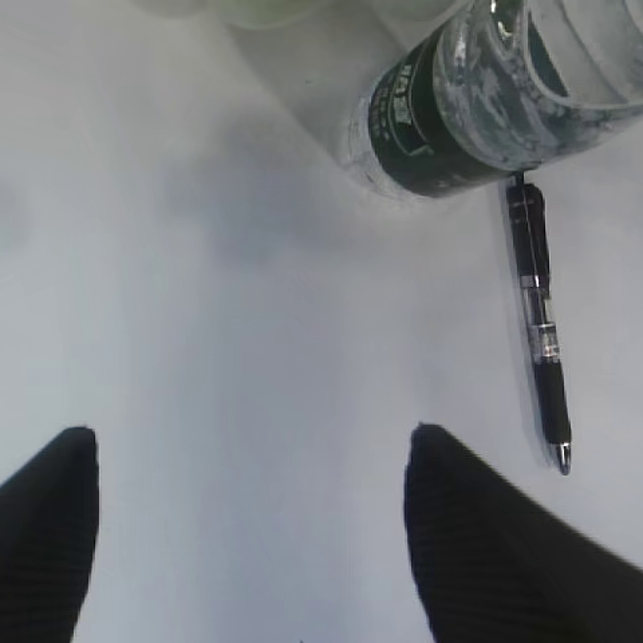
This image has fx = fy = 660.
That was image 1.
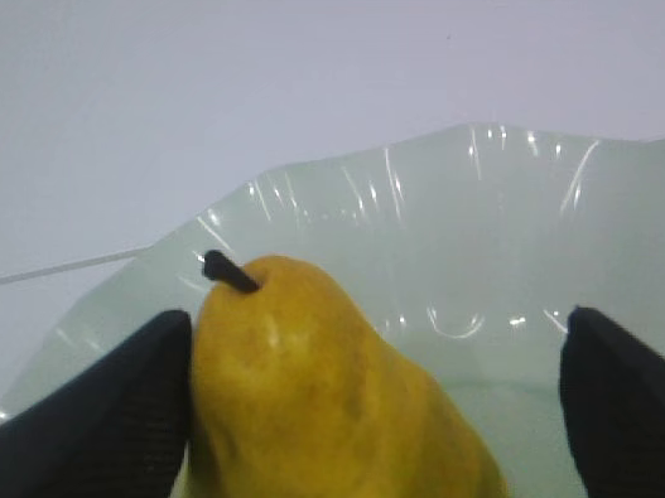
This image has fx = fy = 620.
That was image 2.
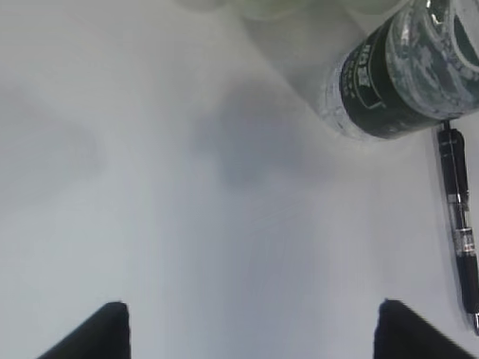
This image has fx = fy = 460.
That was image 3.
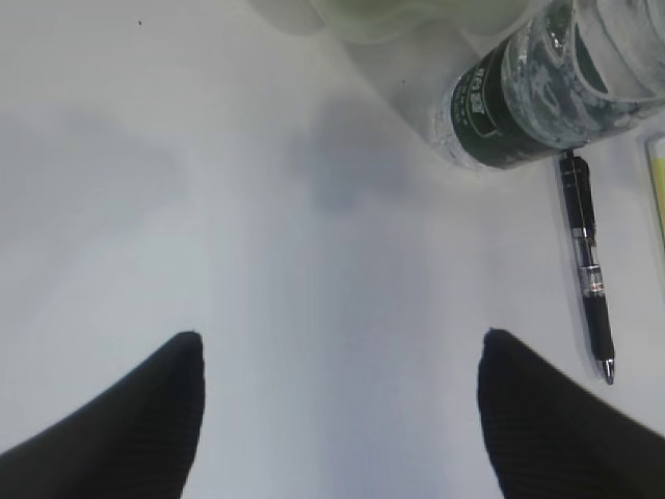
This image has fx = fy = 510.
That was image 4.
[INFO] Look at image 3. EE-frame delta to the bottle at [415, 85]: 69 mm to the right; 52 mm up; 103 mm forward
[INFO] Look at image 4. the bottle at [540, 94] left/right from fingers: 75 mm to the right
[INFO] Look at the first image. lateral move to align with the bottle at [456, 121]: 66 mm to the right
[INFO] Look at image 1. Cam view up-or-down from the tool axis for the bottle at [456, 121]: up
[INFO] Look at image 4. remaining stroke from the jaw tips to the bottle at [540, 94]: 99 mm
